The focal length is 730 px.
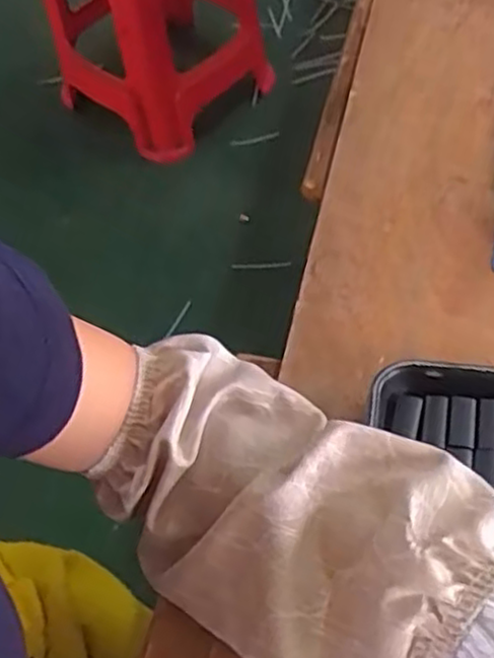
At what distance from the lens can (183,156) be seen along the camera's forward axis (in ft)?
5.548

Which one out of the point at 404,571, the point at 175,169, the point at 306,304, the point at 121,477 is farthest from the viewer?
the point at 175,169

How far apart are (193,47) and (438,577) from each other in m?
1.922

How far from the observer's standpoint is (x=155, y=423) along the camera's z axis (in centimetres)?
36.6

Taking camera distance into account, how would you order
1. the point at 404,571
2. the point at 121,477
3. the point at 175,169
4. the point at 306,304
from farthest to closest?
the point at 175,169 → the point at 306,304 → the point at 121,477 → the point at 404,571

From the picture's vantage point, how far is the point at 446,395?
40.6cm

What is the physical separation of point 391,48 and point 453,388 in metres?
0.328

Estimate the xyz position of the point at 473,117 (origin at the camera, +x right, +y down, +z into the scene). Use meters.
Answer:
(0.169, -0.155, 0.563)

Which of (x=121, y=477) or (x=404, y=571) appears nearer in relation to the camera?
(x=404, y=571)

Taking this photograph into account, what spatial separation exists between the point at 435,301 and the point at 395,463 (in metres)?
0.182

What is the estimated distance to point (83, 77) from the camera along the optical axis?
1.645m

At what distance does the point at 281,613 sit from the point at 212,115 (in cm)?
157.9

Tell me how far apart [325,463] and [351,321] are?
0.169m

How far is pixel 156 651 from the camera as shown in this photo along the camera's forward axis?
36.5 cm

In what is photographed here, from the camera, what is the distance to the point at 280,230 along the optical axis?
1.513 meters

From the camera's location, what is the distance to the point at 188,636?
36.6 cm

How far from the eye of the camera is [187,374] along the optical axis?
0.357 metres

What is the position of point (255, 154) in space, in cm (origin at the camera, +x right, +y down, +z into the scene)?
(2.3, -37.1, 168.5)

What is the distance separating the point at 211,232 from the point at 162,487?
4.193 feet

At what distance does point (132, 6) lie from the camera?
1.444 m

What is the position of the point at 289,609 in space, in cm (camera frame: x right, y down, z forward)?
(1.7, 11.6, 29.0)

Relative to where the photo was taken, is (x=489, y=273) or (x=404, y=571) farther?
(x=489, y=273)
